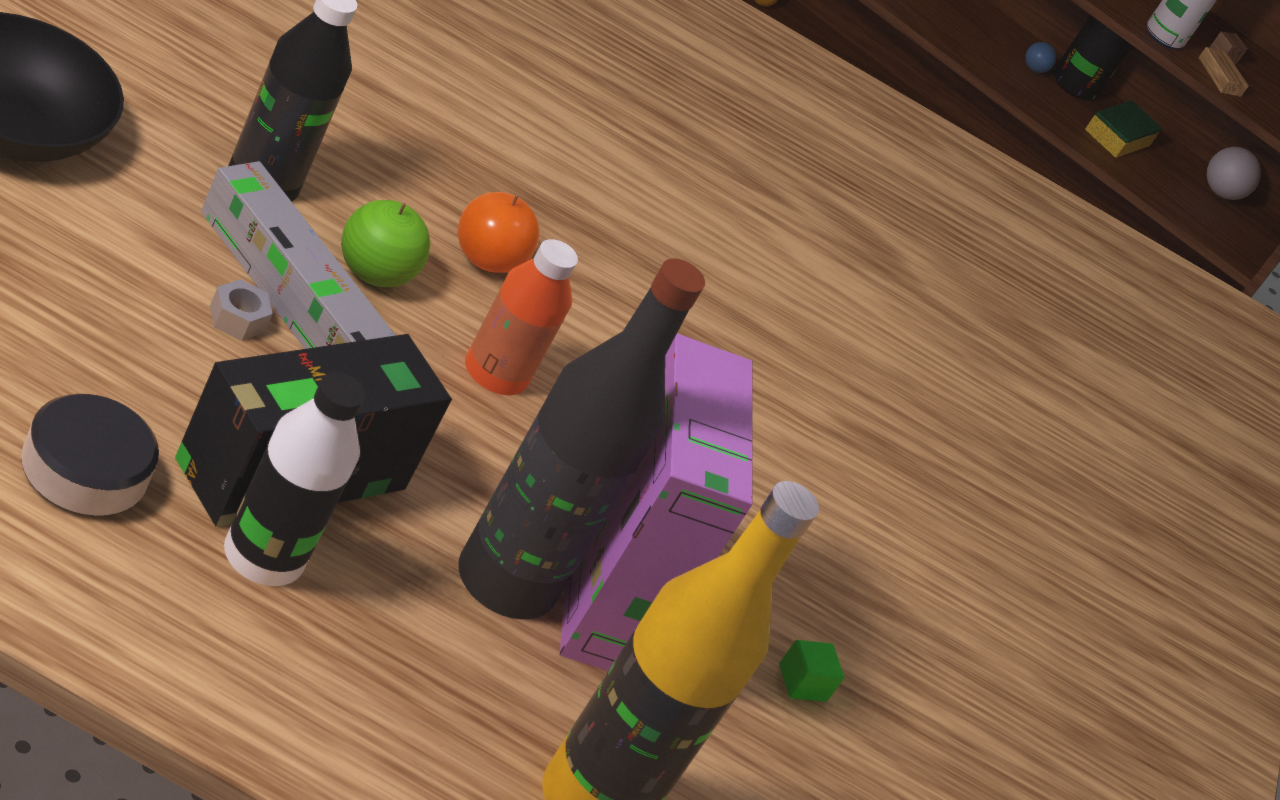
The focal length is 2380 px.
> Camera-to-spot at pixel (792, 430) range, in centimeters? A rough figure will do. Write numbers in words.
one hundred ninety-four centimetres
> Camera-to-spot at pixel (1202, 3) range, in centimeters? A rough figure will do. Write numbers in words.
two hundred eighty-one centimetres
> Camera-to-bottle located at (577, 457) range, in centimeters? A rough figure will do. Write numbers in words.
one hundred fifty-six centimetres
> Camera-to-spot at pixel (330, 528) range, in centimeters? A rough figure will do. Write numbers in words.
one hundred sixty-five centimetres
